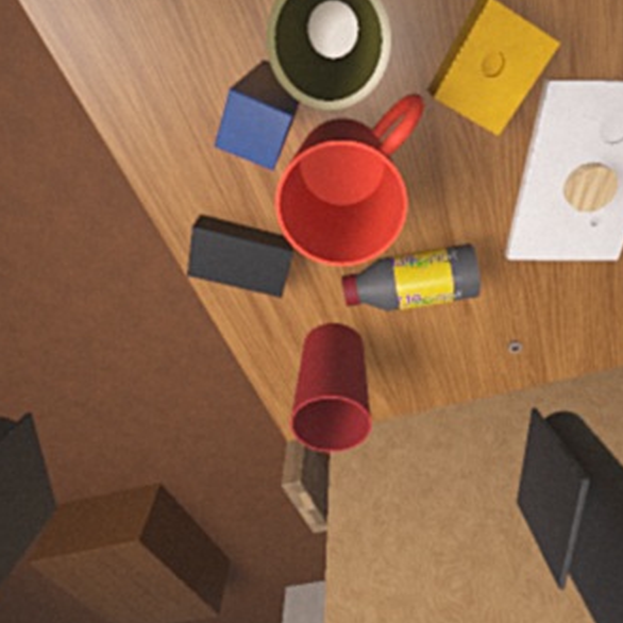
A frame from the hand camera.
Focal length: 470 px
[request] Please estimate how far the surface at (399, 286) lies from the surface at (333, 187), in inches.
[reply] roughly 4 in
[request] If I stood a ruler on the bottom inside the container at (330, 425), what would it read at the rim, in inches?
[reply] roughly 4 in
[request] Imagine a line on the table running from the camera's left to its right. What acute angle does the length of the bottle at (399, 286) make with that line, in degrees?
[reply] roughly 13 deg
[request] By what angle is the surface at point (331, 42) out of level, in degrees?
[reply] roughly 0 deg
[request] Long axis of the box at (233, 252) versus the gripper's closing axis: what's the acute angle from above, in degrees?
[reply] roughly 16 deg
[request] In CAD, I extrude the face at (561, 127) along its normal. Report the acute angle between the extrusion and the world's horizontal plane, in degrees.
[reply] roughly 90 deg
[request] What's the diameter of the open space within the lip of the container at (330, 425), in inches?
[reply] roughly 3 in
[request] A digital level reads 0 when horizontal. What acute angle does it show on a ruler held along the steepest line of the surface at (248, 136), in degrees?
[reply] roughly 0 deg
